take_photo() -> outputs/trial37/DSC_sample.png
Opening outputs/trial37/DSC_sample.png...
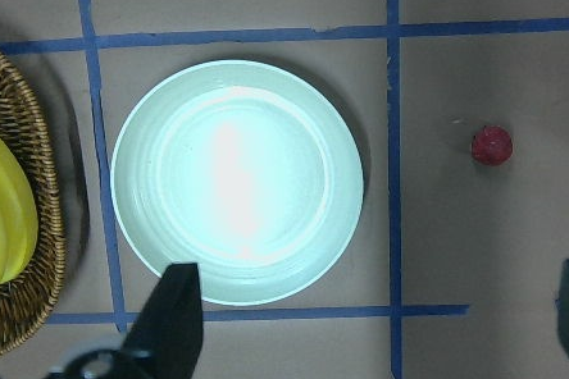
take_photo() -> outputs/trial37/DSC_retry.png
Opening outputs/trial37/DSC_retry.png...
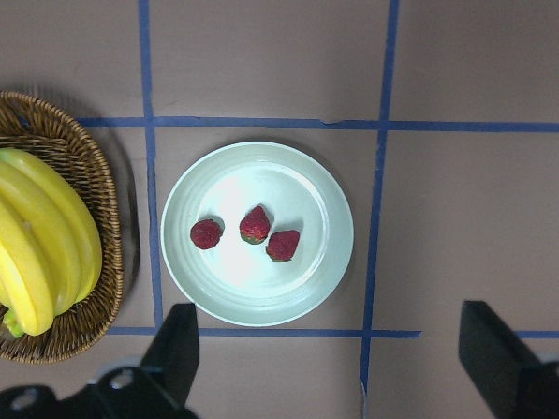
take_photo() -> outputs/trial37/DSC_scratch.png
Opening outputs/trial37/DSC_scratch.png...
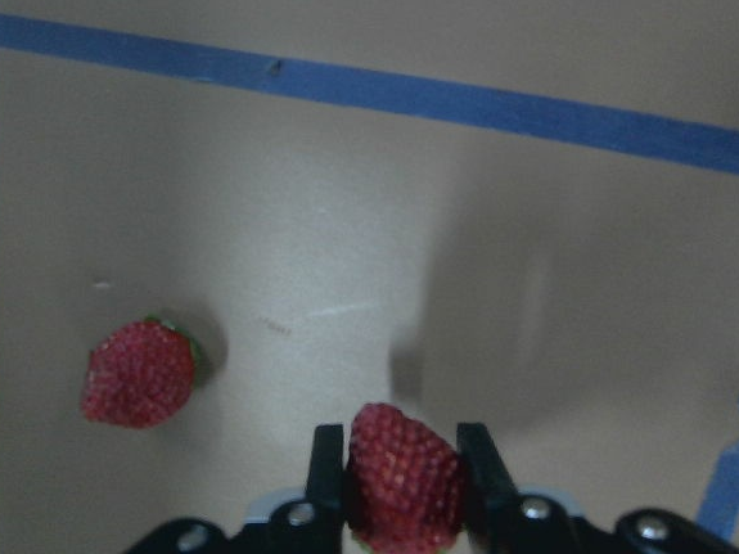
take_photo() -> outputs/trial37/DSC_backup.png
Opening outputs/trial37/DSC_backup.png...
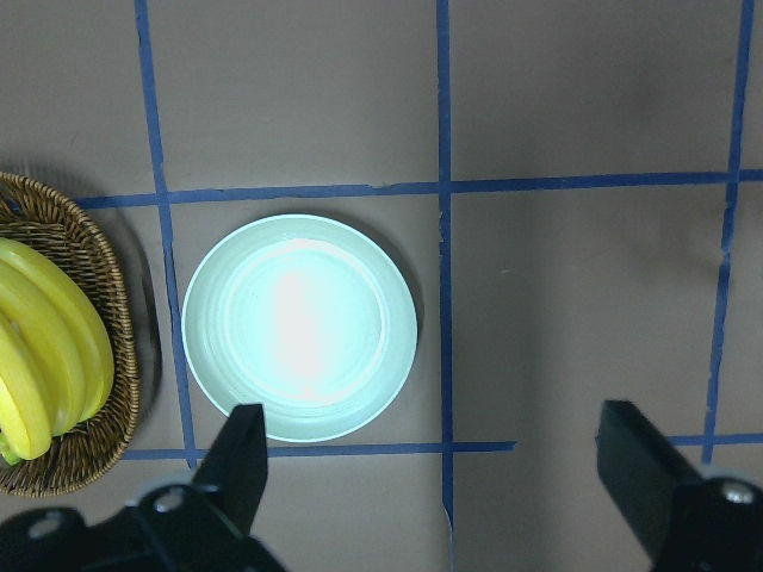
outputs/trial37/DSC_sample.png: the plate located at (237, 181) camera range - 48 cm.
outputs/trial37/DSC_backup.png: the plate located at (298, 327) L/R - Left.
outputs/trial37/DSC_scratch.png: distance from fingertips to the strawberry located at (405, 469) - 3 cm.
